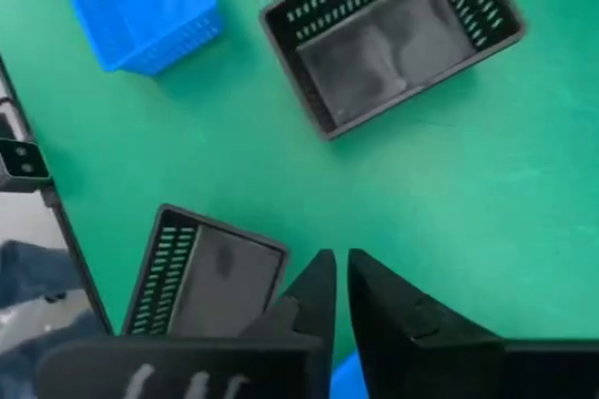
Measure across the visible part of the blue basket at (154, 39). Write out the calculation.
Physical size ≈ 10.2 cm
Opposite edges: (88, 37), (212, 37)
Apparent size = 212 − 88 = 124 px
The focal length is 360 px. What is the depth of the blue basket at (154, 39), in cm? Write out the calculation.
Depth = focal length × physical size / apparent size = 360 × 10.2 / 124 = 29.6 cm
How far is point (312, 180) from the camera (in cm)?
32.5
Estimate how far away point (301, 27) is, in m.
0.30
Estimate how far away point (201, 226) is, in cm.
33.7
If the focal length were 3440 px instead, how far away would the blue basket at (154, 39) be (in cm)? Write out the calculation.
Depth = focal length × physical size / apparent size = 3440 × 10.2 / 124 = 283.0 cm
